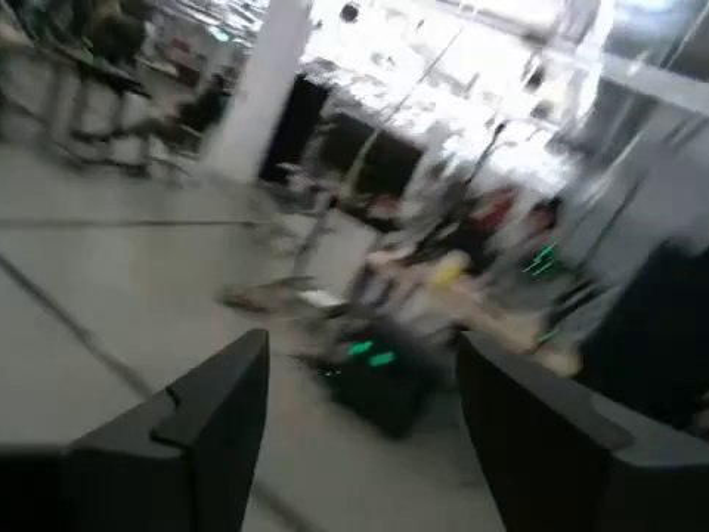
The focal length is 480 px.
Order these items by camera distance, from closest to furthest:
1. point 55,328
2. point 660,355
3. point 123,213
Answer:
point 660,355
point 55,328
point 123,213

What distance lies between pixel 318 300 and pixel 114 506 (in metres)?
3.84

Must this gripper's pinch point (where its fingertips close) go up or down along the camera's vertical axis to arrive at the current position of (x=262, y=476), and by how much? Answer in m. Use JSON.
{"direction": "down", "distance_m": 0.915}

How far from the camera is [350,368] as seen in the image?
2.91 metres

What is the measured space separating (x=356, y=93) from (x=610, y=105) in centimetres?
259.3

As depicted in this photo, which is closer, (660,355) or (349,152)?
(660,355)

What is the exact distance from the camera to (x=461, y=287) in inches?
120.78

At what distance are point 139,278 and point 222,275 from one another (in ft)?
2.54

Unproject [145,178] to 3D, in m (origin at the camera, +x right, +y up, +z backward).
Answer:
(-2.331, 0.979, -5.178)

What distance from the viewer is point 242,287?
12.496 ft

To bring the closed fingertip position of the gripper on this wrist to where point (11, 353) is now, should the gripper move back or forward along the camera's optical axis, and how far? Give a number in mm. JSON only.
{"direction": "forward", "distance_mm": 1900}

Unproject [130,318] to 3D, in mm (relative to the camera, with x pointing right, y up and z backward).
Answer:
(-1307, -305, -2701)

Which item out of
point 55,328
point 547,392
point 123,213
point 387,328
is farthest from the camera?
point 123,213

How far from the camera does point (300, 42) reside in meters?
5.80

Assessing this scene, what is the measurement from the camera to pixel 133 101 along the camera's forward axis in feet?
16.82

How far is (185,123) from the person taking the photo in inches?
206.17

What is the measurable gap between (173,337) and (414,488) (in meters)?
1.57

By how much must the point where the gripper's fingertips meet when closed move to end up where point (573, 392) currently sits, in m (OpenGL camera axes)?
(0.032, -0.001, 0.032)

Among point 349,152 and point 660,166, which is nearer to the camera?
point 349,152

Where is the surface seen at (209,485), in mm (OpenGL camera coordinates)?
(-21, -31, -66)

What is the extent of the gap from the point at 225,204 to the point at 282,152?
104.1 cm

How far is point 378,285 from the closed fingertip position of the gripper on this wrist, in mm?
3079

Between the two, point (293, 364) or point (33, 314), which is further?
point (293, 364)

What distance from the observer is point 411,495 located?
2471 millimetres

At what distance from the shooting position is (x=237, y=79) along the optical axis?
5815 mm

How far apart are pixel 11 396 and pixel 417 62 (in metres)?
4.94

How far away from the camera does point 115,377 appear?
2.21 m
